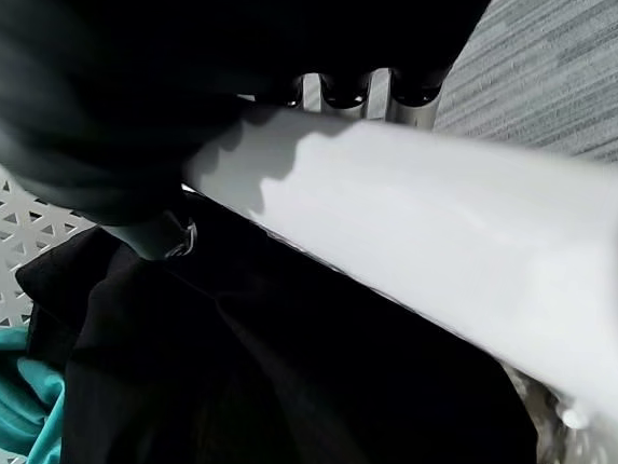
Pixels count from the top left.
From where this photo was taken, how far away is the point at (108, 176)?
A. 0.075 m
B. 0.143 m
A.
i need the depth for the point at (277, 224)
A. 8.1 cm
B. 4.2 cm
A.
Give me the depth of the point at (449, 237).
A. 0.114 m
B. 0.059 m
B.
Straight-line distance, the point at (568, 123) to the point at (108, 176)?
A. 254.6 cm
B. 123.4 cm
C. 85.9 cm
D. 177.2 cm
C.
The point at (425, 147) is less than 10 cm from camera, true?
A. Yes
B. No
A.
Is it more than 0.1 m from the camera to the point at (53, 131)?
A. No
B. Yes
A.
